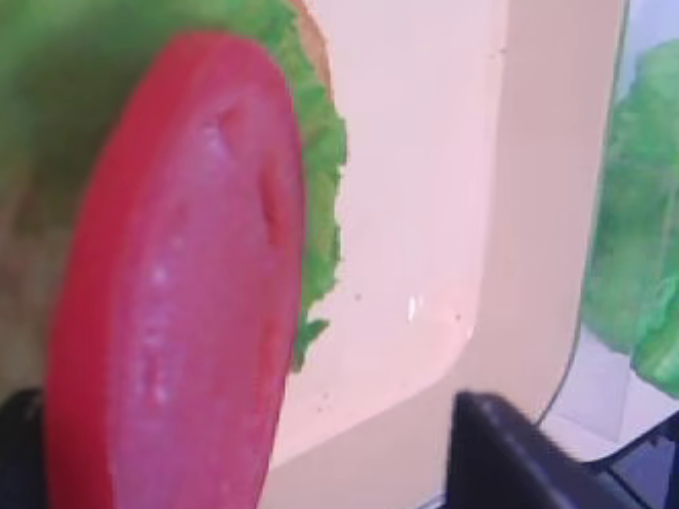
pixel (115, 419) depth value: 0.100 m
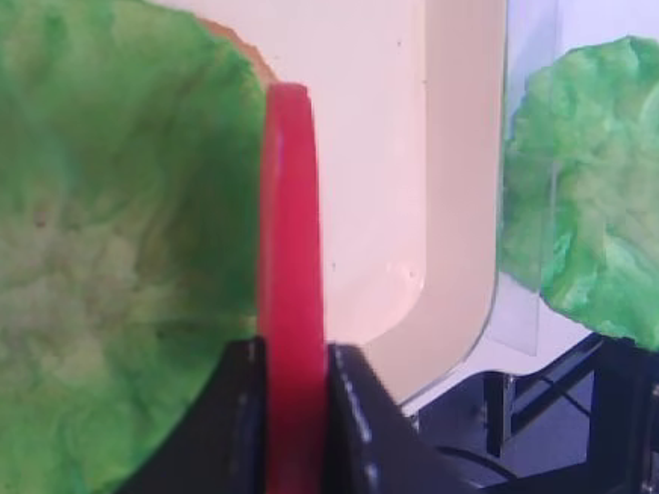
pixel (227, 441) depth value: 0.086 m
